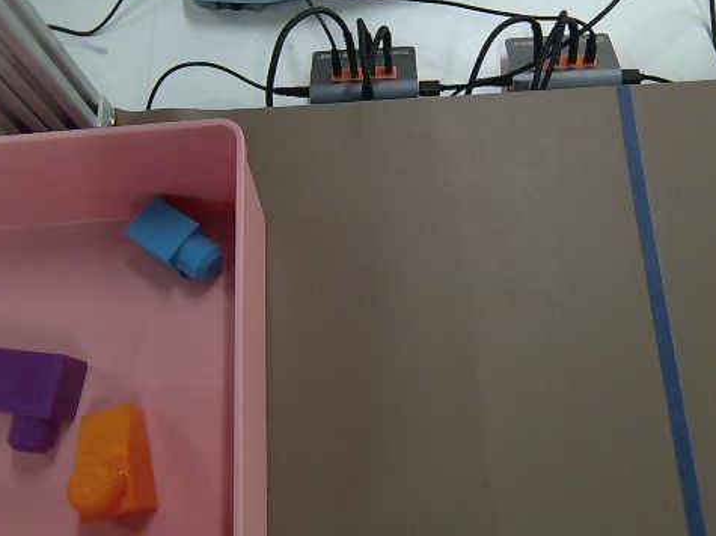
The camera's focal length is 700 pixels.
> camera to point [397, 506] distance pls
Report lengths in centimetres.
approximately 41.5 cm
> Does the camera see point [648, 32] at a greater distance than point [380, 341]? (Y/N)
Y
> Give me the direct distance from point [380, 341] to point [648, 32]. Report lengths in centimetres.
approximately 41.6 cm
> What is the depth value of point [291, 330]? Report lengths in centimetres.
approximately 45.7 cm
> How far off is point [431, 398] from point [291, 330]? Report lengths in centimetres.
approximately 10.1 cm
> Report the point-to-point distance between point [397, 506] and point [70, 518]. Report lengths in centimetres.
approximately 19.6 cm
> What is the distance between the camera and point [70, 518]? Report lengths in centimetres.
approximately 42.7 cm
